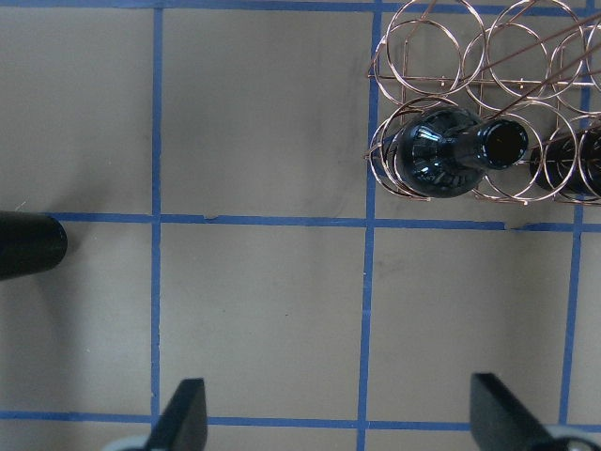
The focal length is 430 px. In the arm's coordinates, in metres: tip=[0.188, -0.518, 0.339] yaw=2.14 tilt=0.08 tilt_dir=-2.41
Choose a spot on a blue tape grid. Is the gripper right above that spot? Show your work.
Blue tape grid: pixel (297, 422)
Spot straight below the gripper: (318, 271)
Offset right in the picture ~ -0.027 m
Offset up in the picture ~ -0.182 m
Picture right, in the arm's axes = (cos(yaw), sin(yaw)) = (cos(2.14), sin(2.14)) = (-0.539, 0.842)
Picture up, in the arm's axes = (-sin(yaw), cos(yaw)) = (-0.842, -0.539)
Move = offset right * picture right + offset up * picture up = -0.027 * (-0.539, 0.842) + (-0.182) * (-0.842, -0.539) = (0.168, 0.075) m
New position = tip + move = (0.188, -0.518) + (0.168, 0.075) = (0.356, -0.443) m
Distance to move = sqrt(0.168**2 + 0.075**2) = 0.184 m
Lined up (within 0.02 m)? 0.184 >= 0.02, so no
